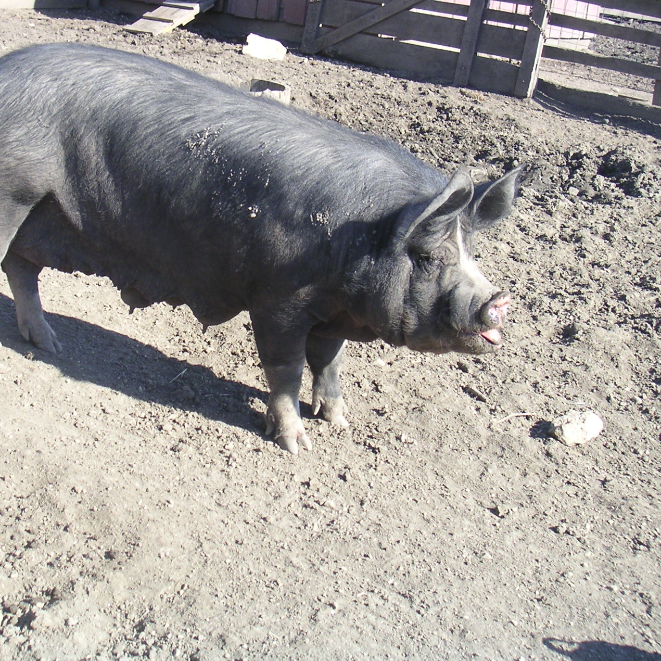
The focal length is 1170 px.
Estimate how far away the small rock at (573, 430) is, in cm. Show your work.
Edges: (550, 428), (602, 428)
True size ~ 13.9 cm
Size in the image = 602 - 550 = 52 px
Depth = focal length * true size / size in the image = 1170 * 13.9 / 52 = 312.8 cm
